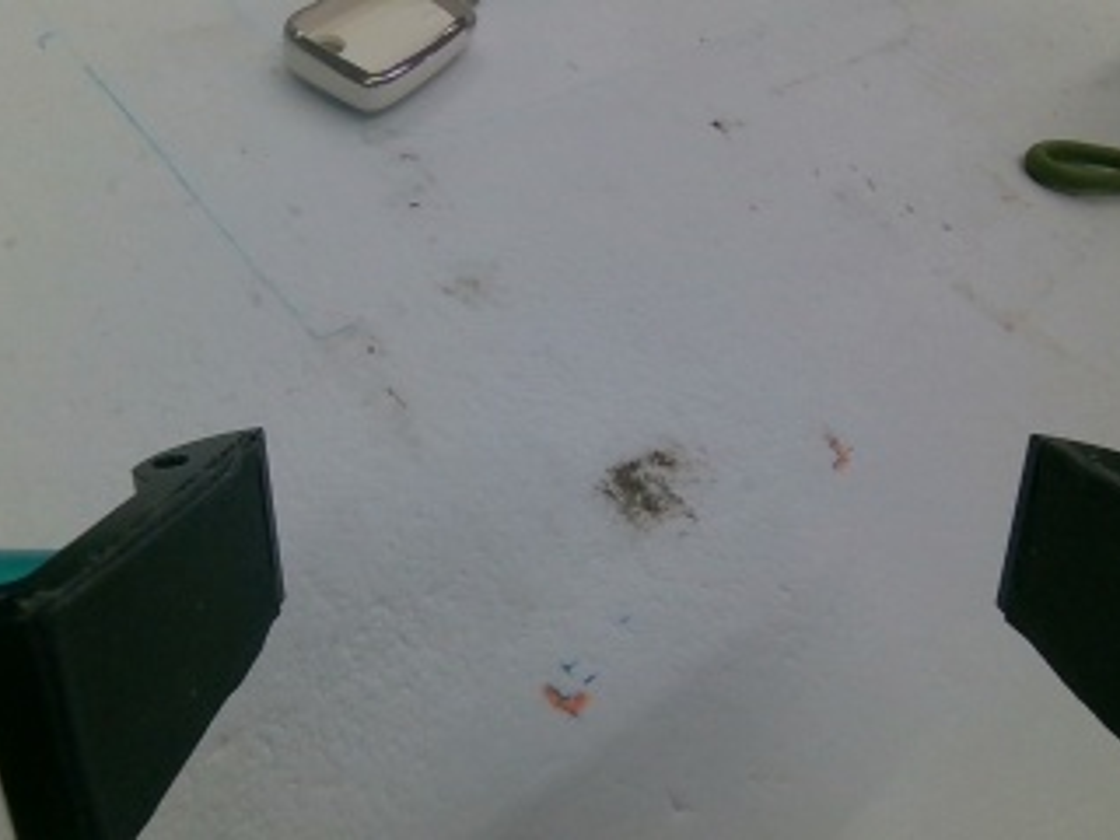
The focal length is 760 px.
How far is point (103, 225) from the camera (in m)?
0.197
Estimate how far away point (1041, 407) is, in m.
0.227
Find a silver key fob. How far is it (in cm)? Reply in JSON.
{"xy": [369, 47], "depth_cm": 24.4}
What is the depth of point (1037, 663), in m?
0.178
